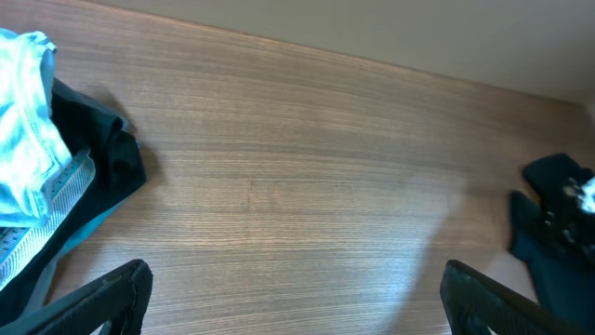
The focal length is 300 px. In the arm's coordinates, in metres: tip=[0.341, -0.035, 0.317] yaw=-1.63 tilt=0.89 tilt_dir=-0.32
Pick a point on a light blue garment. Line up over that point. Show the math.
Light blue garment: at (26, 177)
Spot straight below the gripper: (217, 289)
Error right in the picture ~ -0.164 m
Error up in the picture ~ 0.076 m
Picture right, in the arm's axes = (cos(yaw), sin(yaw)) = (cos(-1.63), sin(-1.63)) = (-0.059, -0.998)
Picture up, in the arm's axes = (-sin(yaw), cos(yaw)) = (0.998, -0.059)
Move = error right * picture right + error up * picture up = -0.164 * (-0.059, -0.998) + 0.076 * (0.998, -0.059) = (0.086, 0.159) m
Goal = tip + move = (0.341, -0.035) + (0.086, 0.159) = (0.427, 0.124) m
Length of the move = sqrt(0.086**2 + 0.159**2) = 0.181 m
Lined up to begin with (within 0.02 m)? 0.181 >= 0.02, so no
